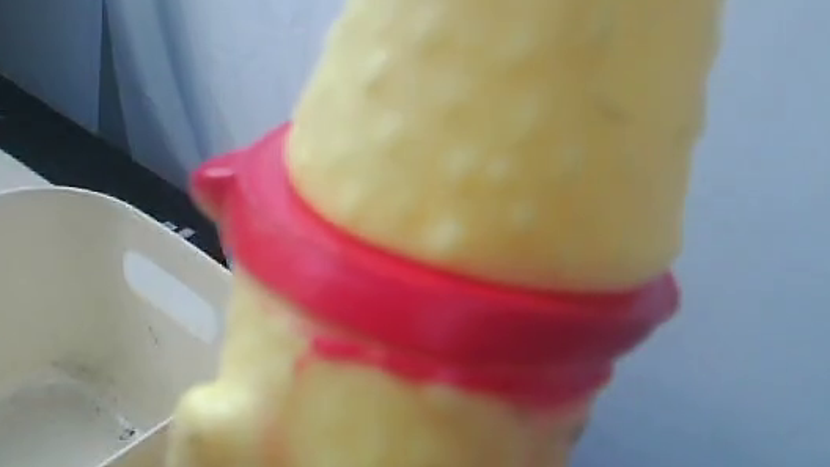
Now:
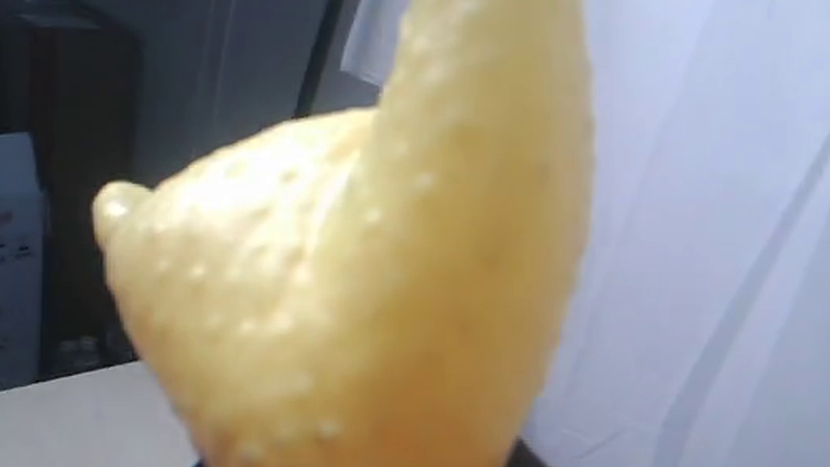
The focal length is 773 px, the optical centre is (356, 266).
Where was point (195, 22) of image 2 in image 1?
out of view
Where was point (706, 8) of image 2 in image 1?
out of view
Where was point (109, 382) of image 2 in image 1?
out of view
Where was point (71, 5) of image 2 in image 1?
out of view
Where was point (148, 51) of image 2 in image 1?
out of view
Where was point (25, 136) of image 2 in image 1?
out of view
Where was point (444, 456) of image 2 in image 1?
moved
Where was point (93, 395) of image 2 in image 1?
out of view
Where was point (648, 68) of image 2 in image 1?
out of view
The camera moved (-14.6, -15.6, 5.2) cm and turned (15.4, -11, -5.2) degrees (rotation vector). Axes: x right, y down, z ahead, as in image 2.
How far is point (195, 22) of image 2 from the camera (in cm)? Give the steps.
In image 1: out of view, so can't triangulate
Estimated depth ~ 148.5 cm
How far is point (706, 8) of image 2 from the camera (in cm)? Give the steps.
In image 1: out of view, so can't triangulate
Estimated depth ~ 56.2 cm
